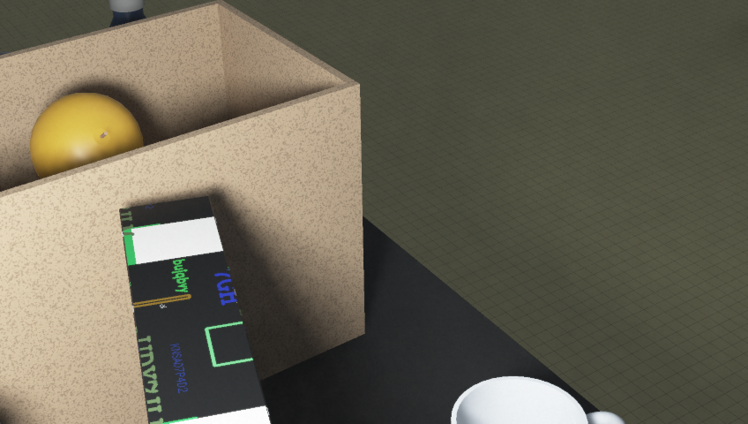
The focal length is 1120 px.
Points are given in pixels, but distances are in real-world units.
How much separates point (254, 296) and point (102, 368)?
11.9cm

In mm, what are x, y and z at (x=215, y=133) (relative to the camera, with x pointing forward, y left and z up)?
(726, 103, 51)

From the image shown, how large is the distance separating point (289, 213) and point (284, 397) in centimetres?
14.3

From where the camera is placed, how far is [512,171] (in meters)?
2.497

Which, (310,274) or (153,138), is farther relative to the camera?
(153,138)

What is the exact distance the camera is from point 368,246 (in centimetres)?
100.3

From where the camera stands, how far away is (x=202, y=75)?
0.932 m

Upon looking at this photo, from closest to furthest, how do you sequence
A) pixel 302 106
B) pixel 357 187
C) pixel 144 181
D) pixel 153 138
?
pixel 144 181, pixel 302 106, pixel 357 187, pixel 153 138

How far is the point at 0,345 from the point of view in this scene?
2.293 feet

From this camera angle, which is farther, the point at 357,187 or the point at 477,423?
the point at 357,187

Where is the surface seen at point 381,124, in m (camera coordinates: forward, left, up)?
(2.695, -0.018, 0.209)

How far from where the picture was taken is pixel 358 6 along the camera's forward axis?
10.964ft

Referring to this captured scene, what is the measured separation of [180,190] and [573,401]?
28.6 cm

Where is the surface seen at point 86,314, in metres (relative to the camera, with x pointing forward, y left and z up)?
(0.728, 0.187, -0.067)

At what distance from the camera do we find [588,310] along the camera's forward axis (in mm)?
2061

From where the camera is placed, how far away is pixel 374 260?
38.73 inches

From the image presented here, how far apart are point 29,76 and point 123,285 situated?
20.8cm

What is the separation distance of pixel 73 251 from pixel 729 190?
6.456 ft

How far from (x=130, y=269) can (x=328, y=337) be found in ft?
0.901

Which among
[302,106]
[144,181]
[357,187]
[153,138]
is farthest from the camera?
[153,138]

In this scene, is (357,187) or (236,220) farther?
(357,187)

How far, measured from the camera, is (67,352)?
732 millimetres

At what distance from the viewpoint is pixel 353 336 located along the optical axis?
0.889 meters
